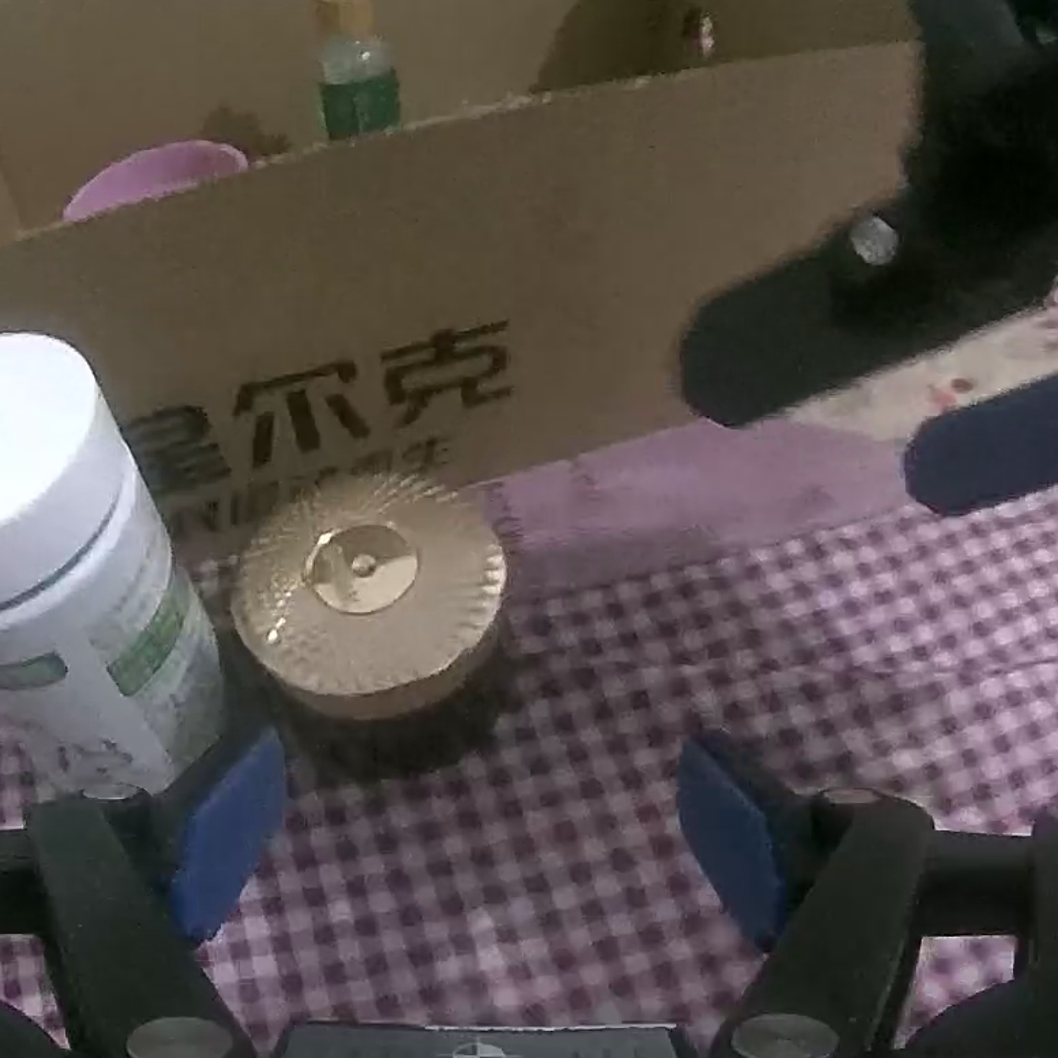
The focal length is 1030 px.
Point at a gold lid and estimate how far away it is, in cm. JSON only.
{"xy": [371, 619], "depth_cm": 20.9}
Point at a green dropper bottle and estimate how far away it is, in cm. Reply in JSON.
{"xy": [353, 60], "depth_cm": 34.7}
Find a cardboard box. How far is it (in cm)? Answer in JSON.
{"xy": [344, 292], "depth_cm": 22.4}
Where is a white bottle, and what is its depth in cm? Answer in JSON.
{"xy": [30, 551], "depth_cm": 15.3}
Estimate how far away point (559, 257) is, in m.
0.23
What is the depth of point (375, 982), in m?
0.20
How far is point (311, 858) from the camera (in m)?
0.22
